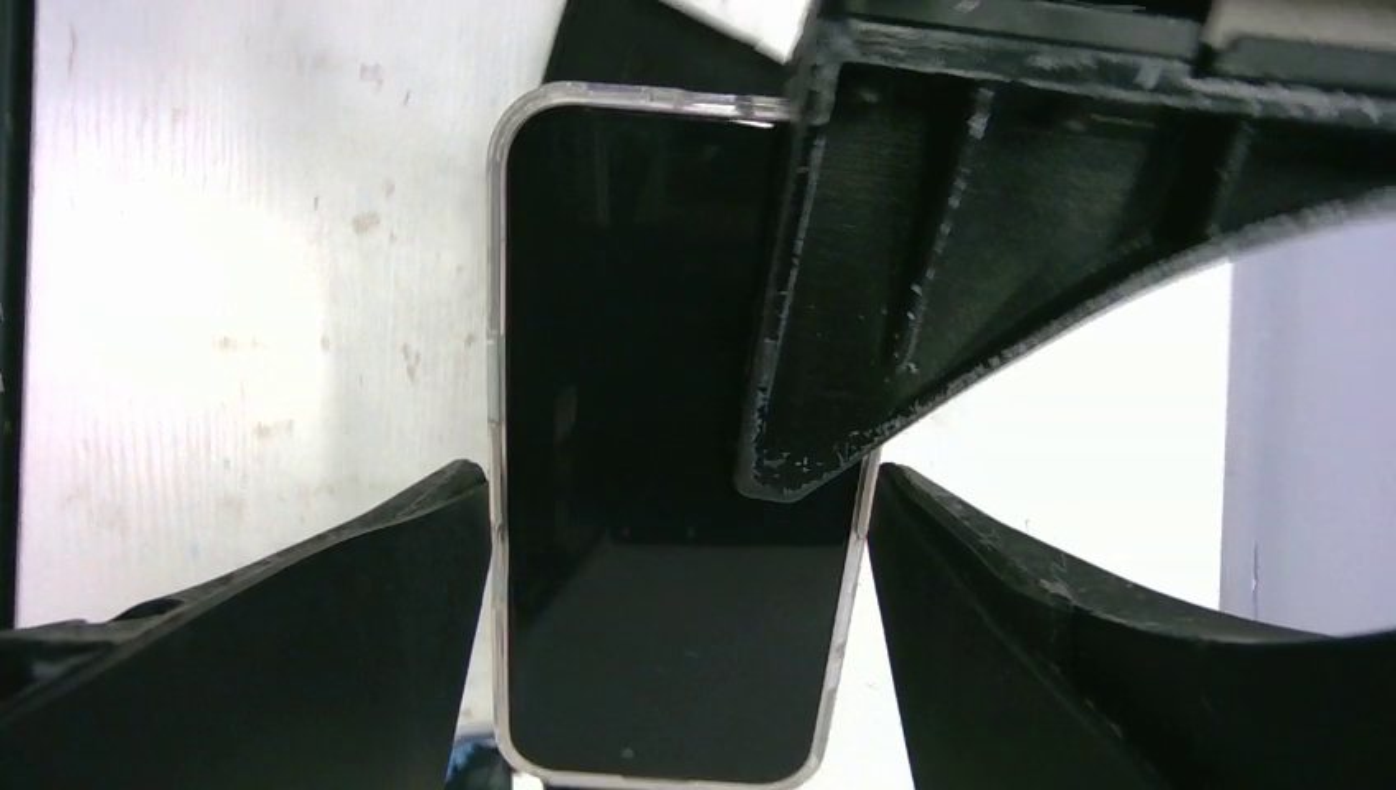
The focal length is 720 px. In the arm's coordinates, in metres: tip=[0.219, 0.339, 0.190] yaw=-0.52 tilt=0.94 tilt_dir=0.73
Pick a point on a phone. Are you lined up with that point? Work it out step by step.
Phone: pixel (675, 583)
Going straight down, the gripper lands at: (678, 481)
Error right in the image: about -0.001 m
Error up in the image: about -0.021 m
Image right, in the arm's axes = (cos(yaw), sin(yaw)) = (cos(-0.52), sin(-0.52)) = (0.868, -0.497)
Image up, in the arm's axes = (-sin(yaw), cos(yaw)) = (0.497, 0.868)
Move = error right * image right + error up * image up = -0.001 * (0.868, -0.497) + (-0.021) * (0.497, 0.868) = (-0.011, -0.018) m
New position = tip + move = (0.219, 0.339) + (-0.011, -0.018) = (0.208, 0.321) m
Length of the move = sqrt((-0.011)^2 + (-0.018)^2) = 0.021 m
Lined up (within 0.02 m)? 0.021 >= 0.02, so no
